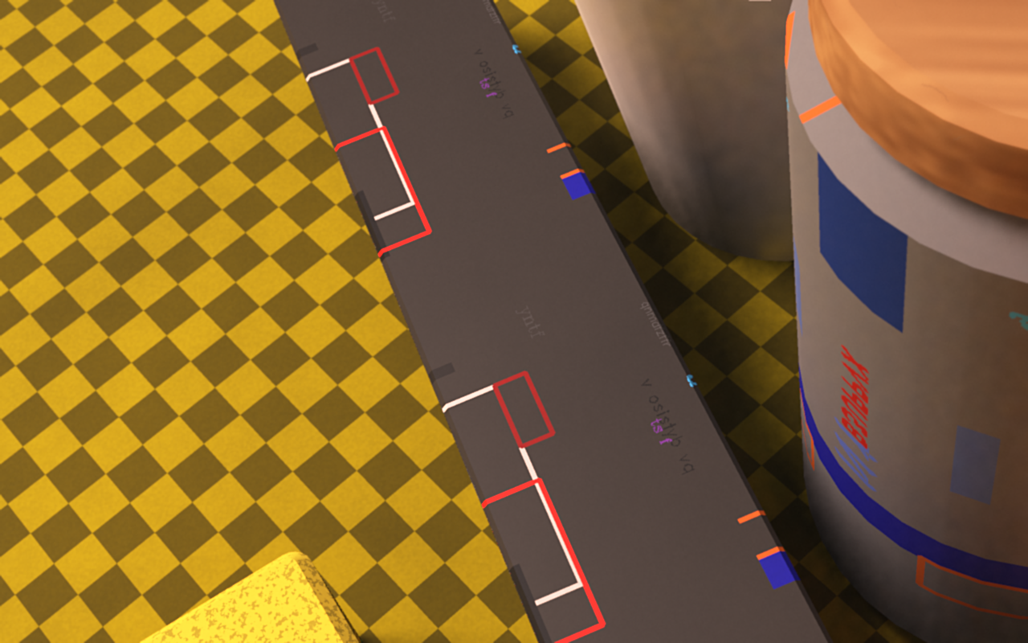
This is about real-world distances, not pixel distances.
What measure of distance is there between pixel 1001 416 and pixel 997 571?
43mm

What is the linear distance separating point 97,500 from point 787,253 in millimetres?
138

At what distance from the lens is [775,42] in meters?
0.249

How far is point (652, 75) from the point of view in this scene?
27.0 cm

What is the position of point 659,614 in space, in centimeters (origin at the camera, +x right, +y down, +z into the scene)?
(2.0, 4.1, 22.9)

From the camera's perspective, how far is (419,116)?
286 millimetres

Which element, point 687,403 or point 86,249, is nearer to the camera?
point 687,403

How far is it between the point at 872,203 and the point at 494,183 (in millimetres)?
103

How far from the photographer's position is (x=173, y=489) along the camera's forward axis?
0.310 metres

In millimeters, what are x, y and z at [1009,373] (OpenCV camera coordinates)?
(57, 6, 189)

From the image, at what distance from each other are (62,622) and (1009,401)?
18.0 centimetres

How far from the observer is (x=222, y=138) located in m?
0.356

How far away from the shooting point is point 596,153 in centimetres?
33.7

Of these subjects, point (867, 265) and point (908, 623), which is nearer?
point (867, 265)

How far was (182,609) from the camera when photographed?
0.972 ft

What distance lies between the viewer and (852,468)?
0.237 m

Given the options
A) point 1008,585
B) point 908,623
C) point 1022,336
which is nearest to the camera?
point 1022,336

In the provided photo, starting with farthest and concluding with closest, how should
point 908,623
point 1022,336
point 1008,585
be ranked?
point 908,623, point 1008,585, point 1022,336

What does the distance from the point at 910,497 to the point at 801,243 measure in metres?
0.041

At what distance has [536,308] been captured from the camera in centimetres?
26.0

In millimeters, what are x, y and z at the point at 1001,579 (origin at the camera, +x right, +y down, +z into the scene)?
(69, 36, 234)

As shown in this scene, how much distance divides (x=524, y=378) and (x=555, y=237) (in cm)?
2.6
